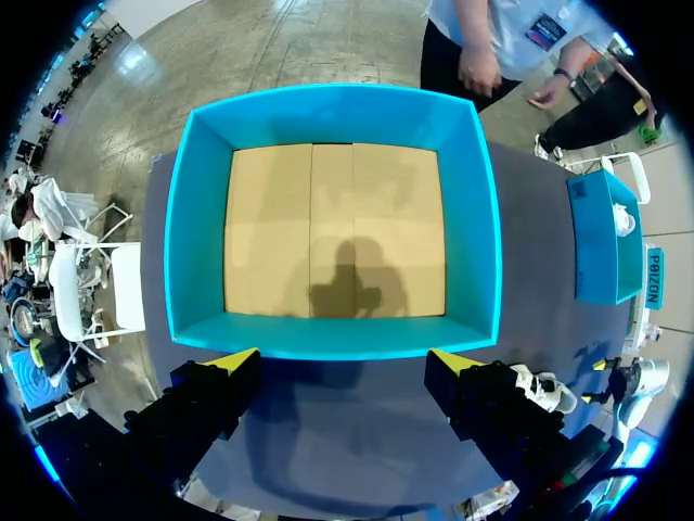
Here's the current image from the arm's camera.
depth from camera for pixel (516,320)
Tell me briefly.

Around 346 mm.

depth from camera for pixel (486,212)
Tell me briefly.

Around 218 mm.

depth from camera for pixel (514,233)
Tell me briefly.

Around 346 mm.

